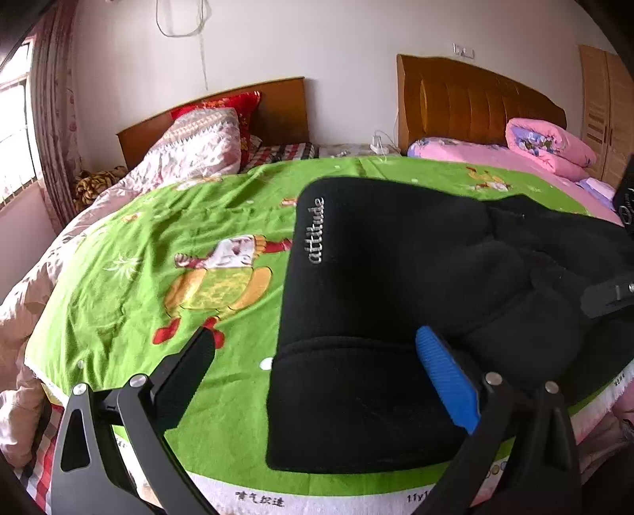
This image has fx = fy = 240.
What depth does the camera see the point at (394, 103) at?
About 52.3 inches from the camera.
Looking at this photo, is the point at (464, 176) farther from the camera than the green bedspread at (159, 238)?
Yep.
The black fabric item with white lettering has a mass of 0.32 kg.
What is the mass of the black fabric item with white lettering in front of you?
0.32 kg
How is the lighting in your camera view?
Bright enough, with daylight from the left
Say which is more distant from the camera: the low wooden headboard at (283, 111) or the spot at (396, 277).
My answer is the low wooden headboard.
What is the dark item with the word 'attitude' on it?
A piece of black clothing
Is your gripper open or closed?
Open
